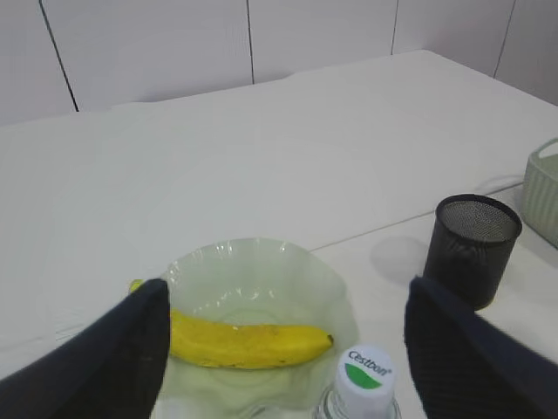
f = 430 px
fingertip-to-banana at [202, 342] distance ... 322 millimetres
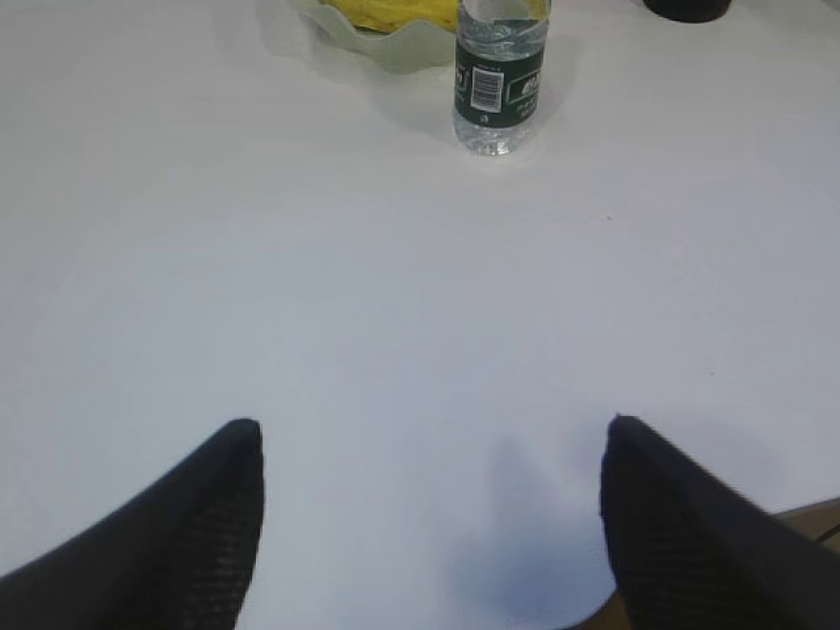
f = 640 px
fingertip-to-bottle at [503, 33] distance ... 346 millimetres
